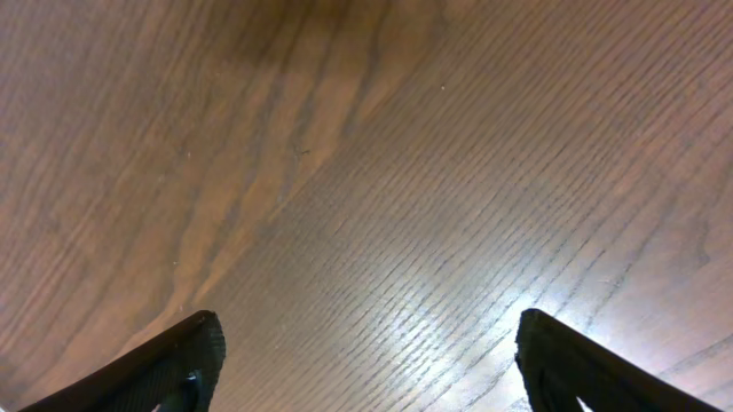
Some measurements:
Prompt: the depth at pixel (x=472, y=335)? Reply in plain English.
Response: I'd say 0.215 m.

Prompt: the depth at pixel (x=384, y=342)? Reply in plain English.
Response: I'd say 0.224 m.

Prompt: the depth at pixel (x=63, y=266)? Reply in plain English.
Response: I'd say 0.243 m.

Prompt: the depth at pixel (x=577, y=361)? Reply in plain English.
Response: I'd say 0.069 m.

Prompt: the depth at pixel (x=572, y=308)? Reply in plain English.
Response: I'd say 0.204 m.

Prompt: the depth at pixel (x=87, y=243)? Reply in plain English.
Response: I'd say 0.236 m.

